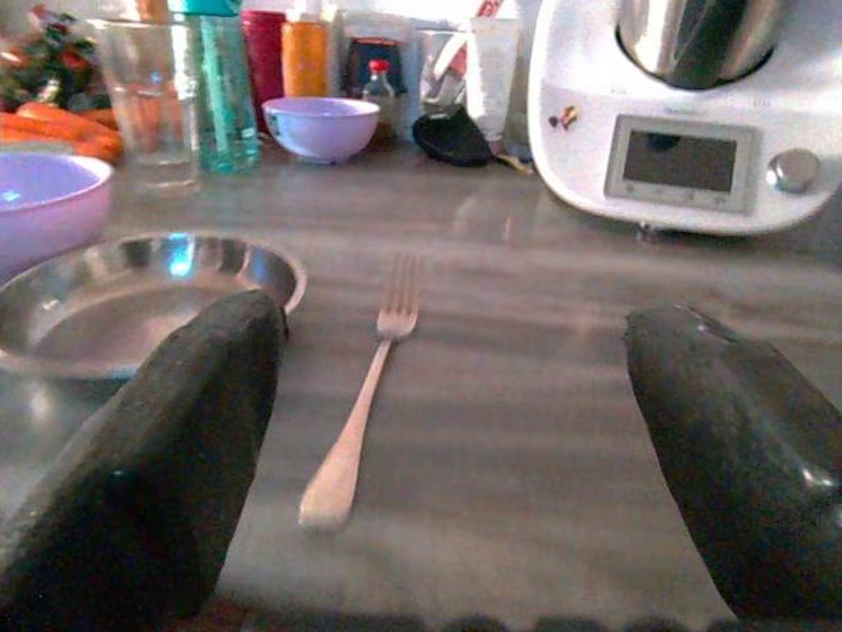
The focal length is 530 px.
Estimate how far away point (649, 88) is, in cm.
49.1
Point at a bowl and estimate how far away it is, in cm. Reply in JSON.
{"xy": [325, 131], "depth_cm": 59.6}
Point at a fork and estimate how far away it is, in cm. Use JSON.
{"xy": [329, 494], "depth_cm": 19.8}
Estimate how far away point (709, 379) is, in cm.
7.3
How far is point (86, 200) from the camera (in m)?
0.31
